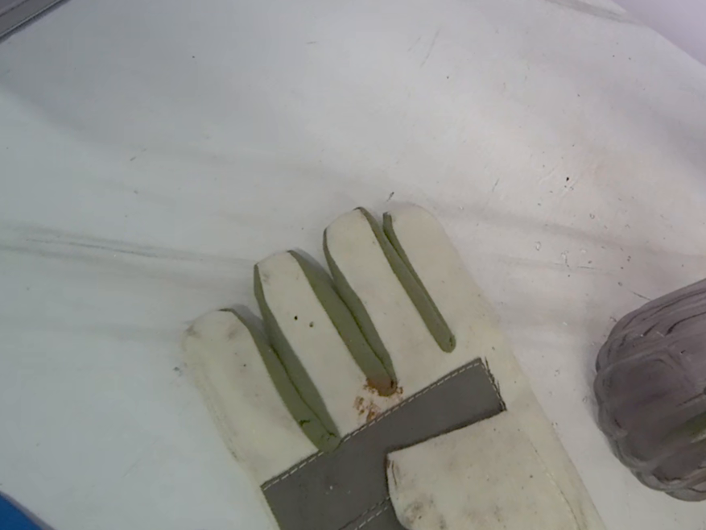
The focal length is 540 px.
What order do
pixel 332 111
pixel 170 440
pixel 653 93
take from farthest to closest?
1. pixel 653 93
2. pixel 332 111
3. pixel 170 440

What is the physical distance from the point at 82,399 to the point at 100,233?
7.5 centimetres

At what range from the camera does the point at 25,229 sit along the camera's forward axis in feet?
0.970

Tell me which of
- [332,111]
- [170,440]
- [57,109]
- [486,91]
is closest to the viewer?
[170,440]

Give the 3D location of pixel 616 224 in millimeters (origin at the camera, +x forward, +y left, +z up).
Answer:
(352, -185, 27)

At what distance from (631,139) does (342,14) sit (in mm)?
233

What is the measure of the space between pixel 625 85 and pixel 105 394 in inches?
16.07

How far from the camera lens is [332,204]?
0.326m

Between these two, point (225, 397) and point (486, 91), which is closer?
point (225, 397)

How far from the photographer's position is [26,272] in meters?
0.287

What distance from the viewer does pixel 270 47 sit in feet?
1.208

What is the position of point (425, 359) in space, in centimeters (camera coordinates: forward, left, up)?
(28.5, -3.9, -4.6)

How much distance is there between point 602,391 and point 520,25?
11.26 inches

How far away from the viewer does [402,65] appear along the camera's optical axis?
1.251 ft

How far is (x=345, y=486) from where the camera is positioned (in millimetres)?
256

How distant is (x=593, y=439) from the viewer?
0.930ft

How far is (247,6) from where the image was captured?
14.98 inches

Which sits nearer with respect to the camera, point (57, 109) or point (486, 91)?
point (57, 109)

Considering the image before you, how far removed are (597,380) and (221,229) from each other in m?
0.219

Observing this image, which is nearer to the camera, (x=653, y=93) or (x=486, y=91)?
(x=486, y=91)

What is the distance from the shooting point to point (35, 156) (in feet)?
1.025

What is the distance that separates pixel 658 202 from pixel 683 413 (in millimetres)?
191

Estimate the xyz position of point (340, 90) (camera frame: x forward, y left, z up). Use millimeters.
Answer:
(363, 5, 105)
